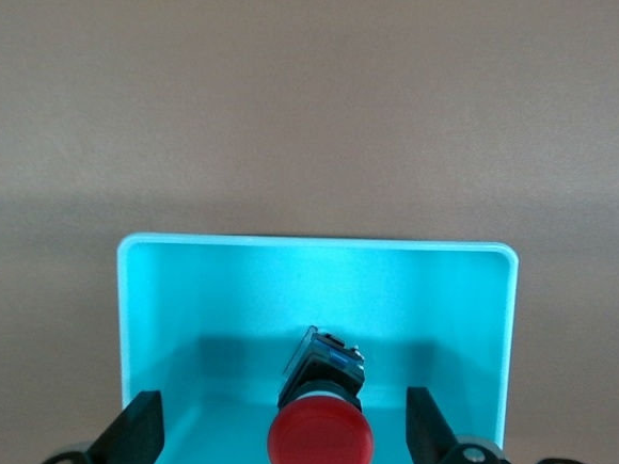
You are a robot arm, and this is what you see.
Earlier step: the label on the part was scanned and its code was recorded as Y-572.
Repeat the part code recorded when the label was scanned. The recorded part code was Y-572.
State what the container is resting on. The container is on a plain brownish-grey surface.
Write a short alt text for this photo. A robot gripper is poised over a bright blue bin holding a red push button.
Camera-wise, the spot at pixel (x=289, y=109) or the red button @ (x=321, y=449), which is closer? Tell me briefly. The red button @ (x=321, y=449), by the look of it.
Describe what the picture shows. A view from above shows a rectangular container on a plain brownish-grey surface, with a round-topped black device inside it and two dark gripper fingers at the bottom edge.
